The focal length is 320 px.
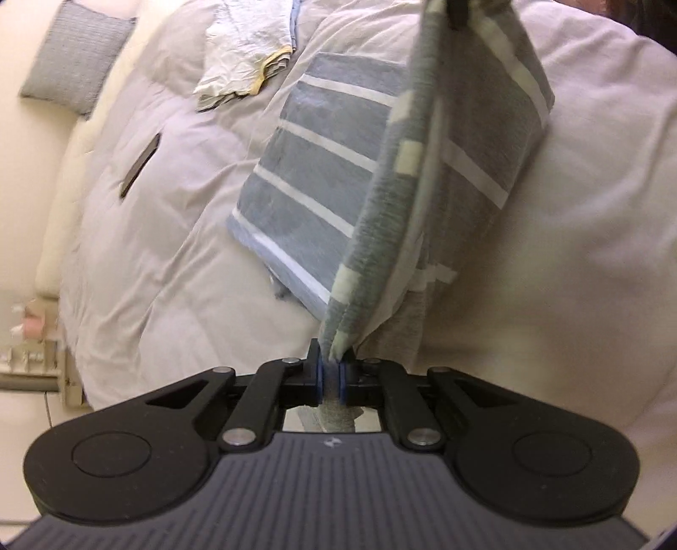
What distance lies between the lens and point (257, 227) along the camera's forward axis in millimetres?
390

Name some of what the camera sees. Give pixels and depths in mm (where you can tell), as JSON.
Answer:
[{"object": "grey cushion", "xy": [78, 53]}, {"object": "crumpled pale cloth", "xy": [246, 55], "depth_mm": 426}]

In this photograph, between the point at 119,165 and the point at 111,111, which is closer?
the point at 119,165

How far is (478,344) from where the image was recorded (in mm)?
215

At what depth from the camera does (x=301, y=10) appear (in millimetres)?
393

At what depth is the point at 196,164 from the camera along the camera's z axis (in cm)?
48.0

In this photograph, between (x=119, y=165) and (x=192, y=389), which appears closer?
(x=192, y=389)

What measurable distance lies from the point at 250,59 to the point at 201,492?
0.550m

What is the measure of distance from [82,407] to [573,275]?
6.858ft

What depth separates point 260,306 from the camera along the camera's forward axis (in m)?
0.368

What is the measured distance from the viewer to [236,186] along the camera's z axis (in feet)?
1.418

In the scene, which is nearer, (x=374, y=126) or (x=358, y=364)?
(x=358, y=364)

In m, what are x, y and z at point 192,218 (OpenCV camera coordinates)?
(-0.231, -0.085, 0.481)

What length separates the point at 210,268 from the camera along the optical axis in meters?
0.436

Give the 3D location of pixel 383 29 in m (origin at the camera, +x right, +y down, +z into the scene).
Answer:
(0.059, -0.284, 0.291)

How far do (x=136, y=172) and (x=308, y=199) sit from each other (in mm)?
454

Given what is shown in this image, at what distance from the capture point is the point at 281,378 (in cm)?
9.5

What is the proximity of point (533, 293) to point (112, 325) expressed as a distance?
2.476ft
